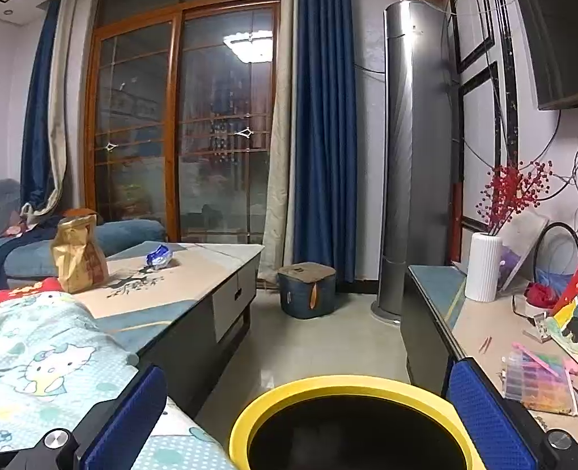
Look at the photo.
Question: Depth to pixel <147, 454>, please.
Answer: Roughly 22 centimetres.

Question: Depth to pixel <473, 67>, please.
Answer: Roughly 151 centimetres.

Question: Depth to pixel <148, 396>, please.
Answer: Roughly 9 centimetres.

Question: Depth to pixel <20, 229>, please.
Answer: Roughly 218 centimetres.

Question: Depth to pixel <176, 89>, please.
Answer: Roughly 243 centimetres.

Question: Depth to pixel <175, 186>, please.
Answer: Roughly 255 centimetres.

